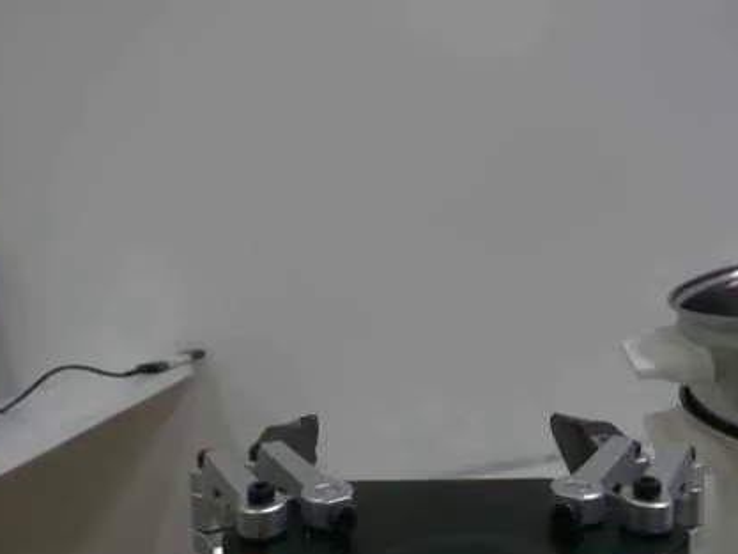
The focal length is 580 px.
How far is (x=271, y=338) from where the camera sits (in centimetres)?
75.2

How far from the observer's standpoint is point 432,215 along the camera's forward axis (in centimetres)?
70.4

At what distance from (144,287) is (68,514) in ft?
1.119

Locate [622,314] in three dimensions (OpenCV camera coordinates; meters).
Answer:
(0.300, 0.044, 0.669)

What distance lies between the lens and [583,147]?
665 millimetres

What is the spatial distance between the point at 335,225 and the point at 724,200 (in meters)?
0.457

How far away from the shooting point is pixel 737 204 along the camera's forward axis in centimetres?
63.7

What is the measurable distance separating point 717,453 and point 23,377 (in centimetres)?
83.9

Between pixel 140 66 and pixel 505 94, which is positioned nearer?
pixel 505 94

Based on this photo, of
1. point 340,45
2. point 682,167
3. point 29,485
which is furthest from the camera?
point 29,485

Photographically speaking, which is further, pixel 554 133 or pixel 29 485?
pixel 29 485

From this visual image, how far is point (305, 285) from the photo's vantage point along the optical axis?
73.9 cm

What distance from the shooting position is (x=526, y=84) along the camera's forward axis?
67.3 centimetres

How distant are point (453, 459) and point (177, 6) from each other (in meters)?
0.663

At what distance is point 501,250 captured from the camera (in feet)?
2.268

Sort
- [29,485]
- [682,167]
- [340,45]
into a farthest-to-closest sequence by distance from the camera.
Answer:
[29,485] > [340,45] > [682,167]

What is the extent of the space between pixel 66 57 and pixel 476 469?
2.441 ft

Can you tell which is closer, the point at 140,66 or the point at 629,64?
the point at 629,64

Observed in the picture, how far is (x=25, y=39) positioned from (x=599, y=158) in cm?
74.5

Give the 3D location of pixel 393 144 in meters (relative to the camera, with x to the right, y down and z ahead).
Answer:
(0.031, -0.160, 0.707)

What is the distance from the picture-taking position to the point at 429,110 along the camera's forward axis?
2.284 feet

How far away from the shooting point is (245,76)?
2.412 feet

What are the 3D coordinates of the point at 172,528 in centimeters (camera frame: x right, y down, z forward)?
(-26.5, 34.0, 79.5)
